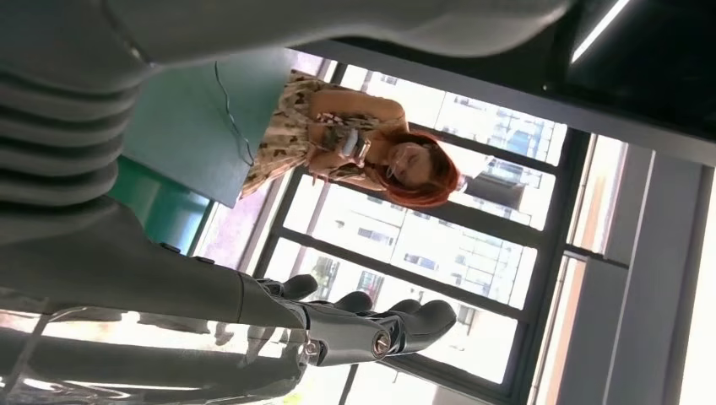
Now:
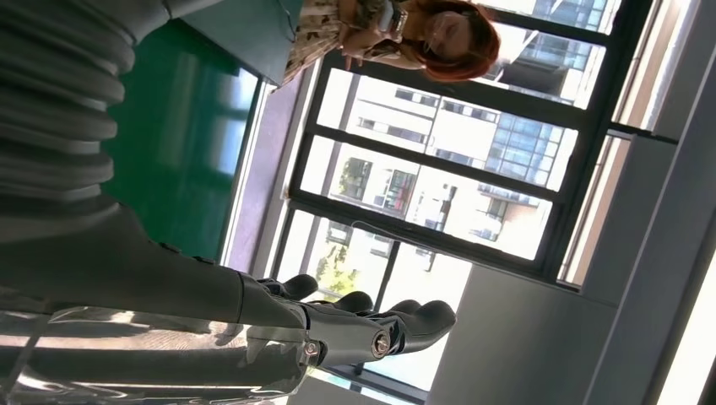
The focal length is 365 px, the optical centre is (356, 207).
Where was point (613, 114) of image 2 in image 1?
[567, 236]
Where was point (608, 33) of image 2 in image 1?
[555, 164]
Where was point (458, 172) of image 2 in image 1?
[422, 284]
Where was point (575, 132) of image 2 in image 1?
[534, 251]
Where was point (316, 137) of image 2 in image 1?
[281, 239]
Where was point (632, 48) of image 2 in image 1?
[578, 177]
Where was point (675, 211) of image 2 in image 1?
[636, 335]
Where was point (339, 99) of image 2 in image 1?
[309, 205]
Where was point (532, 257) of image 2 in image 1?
[499, 381]
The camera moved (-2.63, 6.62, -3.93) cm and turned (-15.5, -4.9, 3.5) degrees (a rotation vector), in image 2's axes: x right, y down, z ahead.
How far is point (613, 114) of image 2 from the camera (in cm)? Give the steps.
In image 1: (567, 236)
Lens distortion: small
Corrected for the turn = (567, 236) rotated by (15.5, 4.9, -3.5) degrees = (614, 120)
Parallax in y = 120 - 114 = 6 px, too small to triangulate
Depth ≈ 288.9 cm
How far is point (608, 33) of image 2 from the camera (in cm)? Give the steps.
In image 1: (555, 164)
Lens distortion: small
Corrected for the turn = (555, 164) rotated by (15.5, 4.9, -3.5) degrees = (609, 37)
Parallax in y = 37 - 33 = 4 px, too small to triangulate
Depth ≈ 287.7 cm
